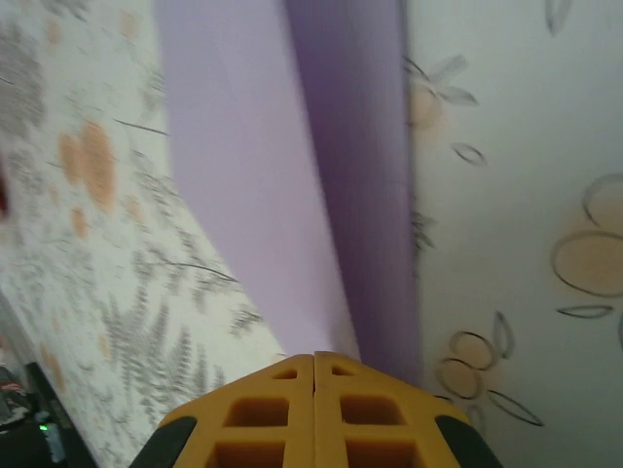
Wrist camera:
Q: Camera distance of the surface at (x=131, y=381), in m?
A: around 0.226 meters
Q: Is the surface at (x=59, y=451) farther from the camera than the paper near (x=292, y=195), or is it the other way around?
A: the surface at (x=59, y=451)
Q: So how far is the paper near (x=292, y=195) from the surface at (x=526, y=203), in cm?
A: around 5.8 centimeters
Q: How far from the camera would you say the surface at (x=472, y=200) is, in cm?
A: around 7.5 centimeters
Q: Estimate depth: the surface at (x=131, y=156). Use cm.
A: around 17.0 centimeters
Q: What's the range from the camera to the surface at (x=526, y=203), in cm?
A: around 6.9 centimeters
